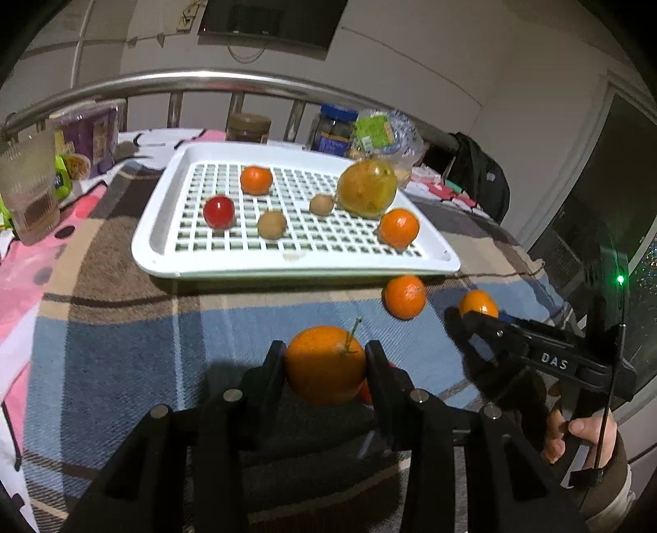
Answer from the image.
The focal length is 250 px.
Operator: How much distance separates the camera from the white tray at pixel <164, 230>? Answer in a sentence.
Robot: The distance from the camera to the white tray at pixel <164, 230> is 0.182 m.
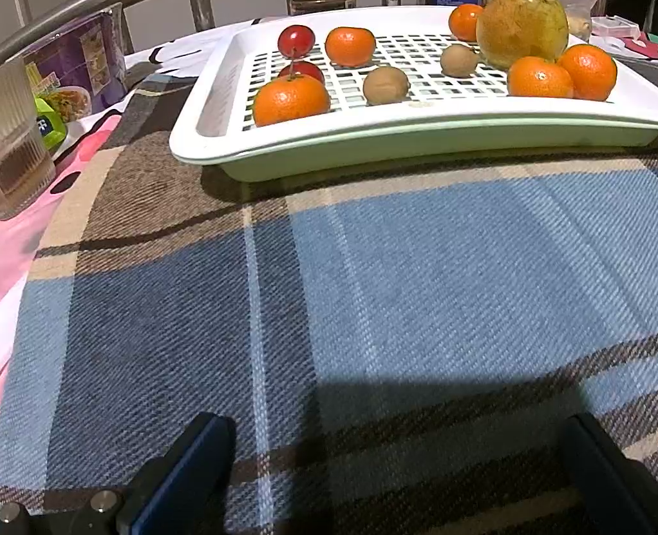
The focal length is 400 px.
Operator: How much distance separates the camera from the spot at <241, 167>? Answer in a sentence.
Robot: The distance from the camera to the spot at <241, 167> is 0.181 m.
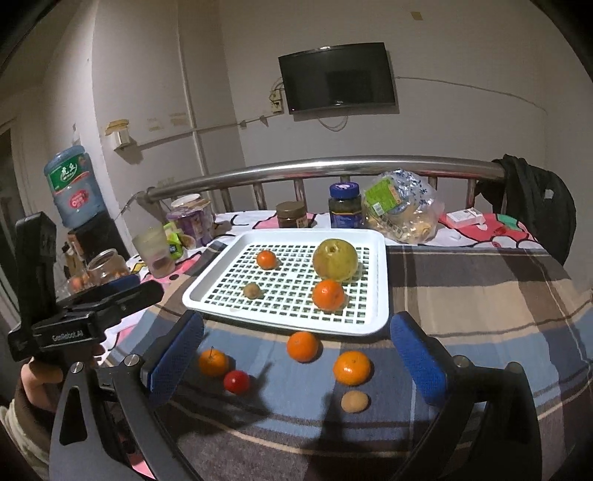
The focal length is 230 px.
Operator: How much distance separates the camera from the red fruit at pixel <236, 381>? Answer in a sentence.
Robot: The distance from the camera to the red fruit at pixel <236, 381> is 0.218 m.
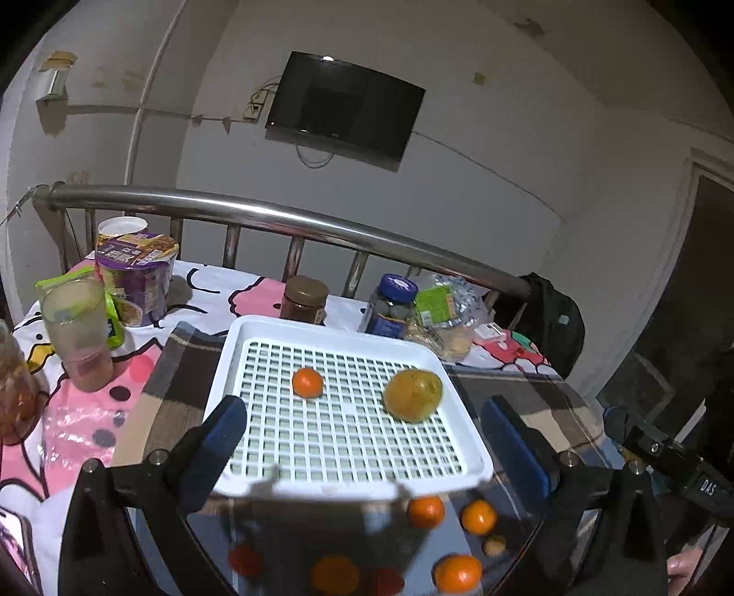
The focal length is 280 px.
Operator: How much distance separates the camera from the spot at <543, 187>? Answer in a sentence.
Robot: The distance from the camera to the spot at <543, 187> is 1.603 m.
